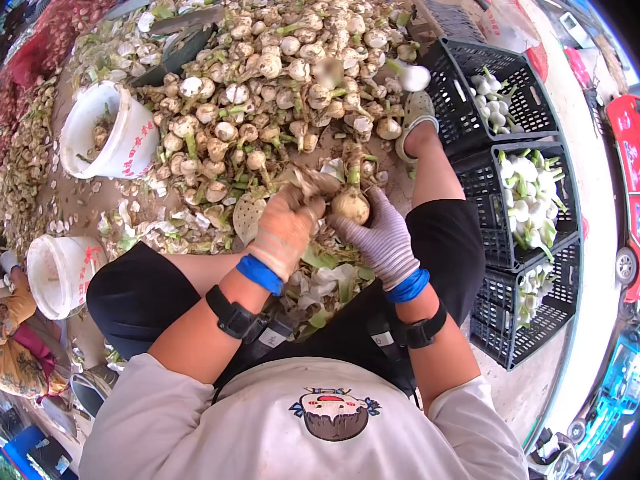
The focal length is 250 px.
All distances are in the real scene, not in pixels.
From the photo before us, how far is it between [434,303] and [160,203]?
2.249 ft

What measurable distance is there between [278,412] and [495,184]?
0.59m

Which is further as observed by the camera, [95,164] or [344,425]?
[95,164]

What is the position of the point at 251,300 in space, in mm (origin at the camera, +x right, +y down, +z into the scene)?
(-73, 64, 251)

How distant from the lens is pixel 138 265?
12.23 inches

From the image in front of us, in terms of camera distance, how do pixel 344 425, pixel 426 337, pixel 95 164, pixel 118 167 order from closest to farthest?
pixel 344 425
pixel 426 337
pixel 95 164
pixel 118 167

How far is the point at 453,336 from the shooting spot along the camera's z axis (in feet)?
0.85

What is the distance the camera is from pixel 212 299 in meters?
0.25

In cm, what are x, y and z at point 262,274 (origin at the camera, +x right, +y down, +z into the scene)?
(-6.1, 3.6, 25.4)

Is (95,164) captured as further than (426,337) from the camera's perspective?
Yes

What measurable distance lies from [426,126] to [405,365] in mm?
570

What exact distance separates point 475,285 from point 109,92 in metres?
0.93

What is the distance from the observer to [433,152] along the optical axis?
1.707 ft

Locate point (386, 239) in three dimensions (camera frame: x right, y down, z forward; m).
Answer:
(0.076, -0.001, 0.277)

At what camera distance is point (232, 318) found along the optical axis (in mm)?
240

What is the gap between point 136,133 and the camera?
0.42 meters

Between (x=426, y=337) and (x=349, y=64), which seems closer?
(x=426, y=337)

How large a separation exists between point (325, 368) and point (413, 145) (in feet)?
1.82

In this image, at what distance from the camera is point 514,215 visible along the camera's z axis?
1.606ft

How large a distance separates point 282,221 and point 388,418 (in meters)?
0.22

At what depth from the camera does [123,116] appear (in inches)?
13.68

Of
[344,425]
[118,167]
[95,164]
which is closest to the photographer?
[344,425]

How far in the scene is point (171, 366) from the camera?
0.21 m
